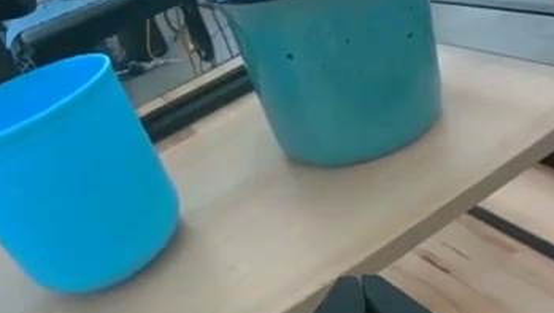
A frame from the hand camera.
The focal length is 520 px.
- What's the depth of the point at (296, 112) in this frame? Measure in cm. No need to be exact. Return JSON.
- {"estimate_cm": 26}
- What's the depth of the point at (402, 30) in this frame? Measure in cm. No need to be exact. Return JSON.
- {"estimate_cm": 24}
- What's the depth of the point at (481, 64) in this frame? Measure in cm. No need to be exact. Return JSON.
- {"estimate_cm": 31}
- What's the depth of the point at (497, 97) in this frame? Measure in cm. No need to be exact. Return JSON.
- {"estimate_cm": 28}
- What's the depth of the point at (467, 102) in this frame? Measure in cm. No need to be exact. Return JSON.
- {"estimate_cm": 28}
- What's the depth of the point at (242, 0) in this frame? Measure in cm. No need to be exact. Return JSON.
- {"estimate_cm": 23}
